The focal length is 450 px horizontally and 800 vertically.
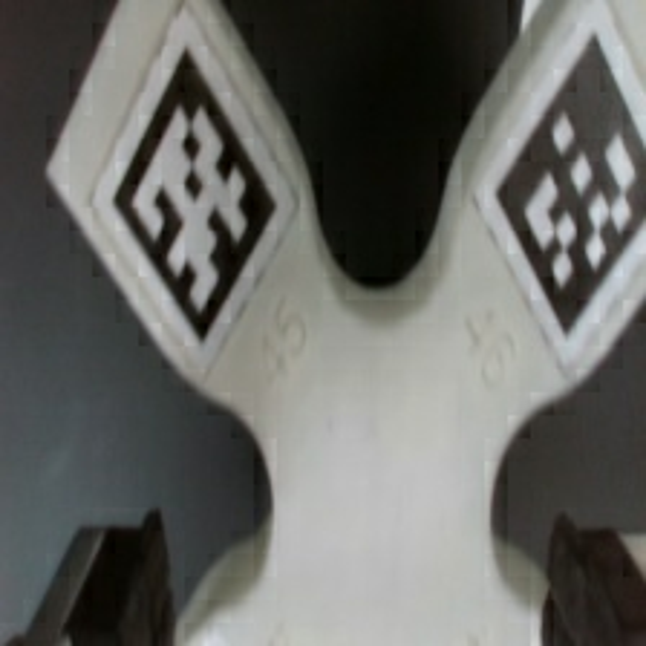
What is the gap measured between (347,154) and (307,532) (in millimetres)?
54

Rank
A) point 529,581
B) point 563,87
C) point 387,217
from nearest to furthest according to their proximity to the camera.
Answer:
point 563,87 → point 529,581 → point 387,217

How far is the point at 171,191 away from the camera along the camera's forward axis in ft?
0.25

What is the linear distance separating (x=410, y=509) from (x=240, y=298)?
0.125 ft

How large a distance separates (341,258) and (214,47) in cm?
5.2

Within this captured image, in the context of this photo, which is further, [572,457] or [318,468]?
[572,457]

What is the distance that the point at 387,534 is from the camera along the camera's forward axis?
8.6 cm

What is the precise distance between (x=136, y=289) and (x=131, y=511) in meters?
0.07

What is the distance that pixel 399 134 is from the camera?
0.367 feet

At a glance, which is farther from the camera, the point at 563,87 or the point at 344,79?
the point at 344,79

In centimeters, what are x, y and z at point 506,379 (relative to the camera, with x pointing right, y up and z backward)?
(3.1, -0.6, -8.1)

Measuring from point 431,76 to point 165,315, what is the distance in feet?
0.23

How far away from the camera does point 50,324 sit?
0.12 metres

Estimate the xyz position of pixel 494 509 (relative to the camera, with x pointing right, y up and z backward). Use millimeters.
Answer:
(47, -30, -129)

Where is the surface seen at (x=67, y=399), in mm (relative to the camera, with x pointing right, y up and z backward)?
(-72, -13, -128)

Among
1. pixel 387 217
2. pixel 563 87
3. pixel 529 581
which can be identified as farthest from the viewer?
pixel 387 217

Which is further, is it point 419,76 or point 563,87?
point 419,76

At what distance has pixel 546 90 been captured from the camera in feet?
0.24

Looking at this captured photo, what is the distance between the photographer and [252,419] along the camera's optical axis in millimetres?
83

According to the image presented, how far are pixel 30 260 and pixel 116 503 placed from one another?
44 mm

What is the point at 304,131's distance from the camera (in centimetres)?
11.3

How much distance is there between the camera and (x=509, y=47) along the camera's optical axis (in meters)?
0.11

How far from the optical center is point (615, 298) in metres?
0.08
